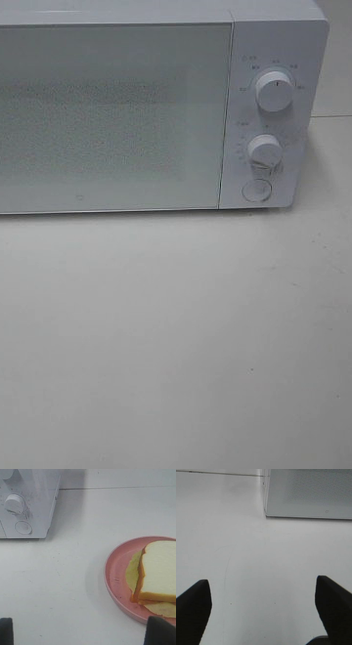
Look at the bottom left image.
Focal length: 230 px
Operator: What distance along the pointing axis separates the jaws from the sandwich at (173, 570)?
[A] 0.155m [B] 0.277m
Robot: B
Operator: From the jaws, how far left or right is the round pink plate at (113, 579)?
[A] 0.074m to the left [B] 0.074m to the right
Robot: B
Operator: how far left-right is the sandwich at (173, 570) relative to the hand
[A] 0.168m to the right [B] 0.168m to the left
Robot: A
Operator: Distance the end effector must still advance to draw level with the round pink plate at (113, 579)?
[A] 0.321m [B] 0.198m
Robot: A
